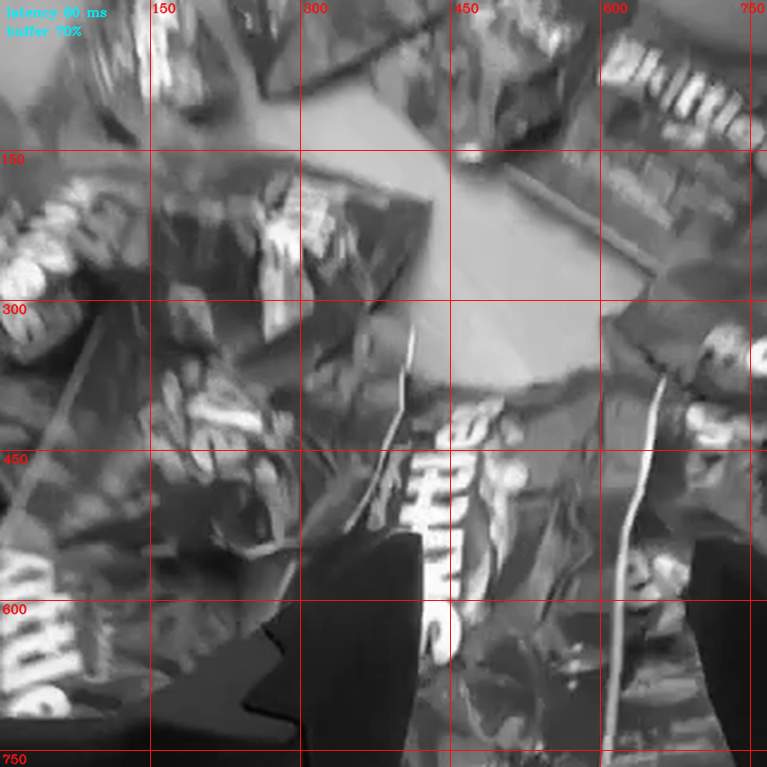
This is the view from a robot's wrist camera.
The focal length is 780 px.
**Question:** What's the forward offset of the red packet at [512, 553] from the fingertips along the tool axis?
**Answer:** 2.1 centimetres.

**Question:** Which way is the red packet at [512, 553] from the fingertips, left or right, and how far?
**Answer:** 0.7 centimetres left.

